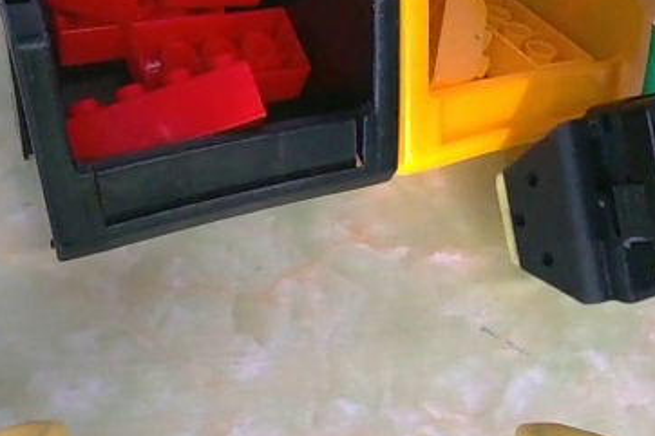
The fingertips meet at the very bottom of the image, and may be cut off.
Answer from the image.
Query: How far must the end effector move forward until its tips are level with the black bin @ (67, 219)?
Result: The forward distance from the fingertips along the gripper's pointing direction to the black bin @ (67, 219) is 10.0 centimetres.
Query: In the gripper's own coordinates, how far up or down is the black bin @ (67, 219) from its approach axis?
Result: In the gripper frame, the vertical correction needed to align with the black bin @ (67, 219) is 3.1 centimetres down.
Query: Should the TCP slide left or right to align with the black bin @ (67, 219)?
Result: In the photo, the black bin @ (67, 219) is found to the left of the gripper.
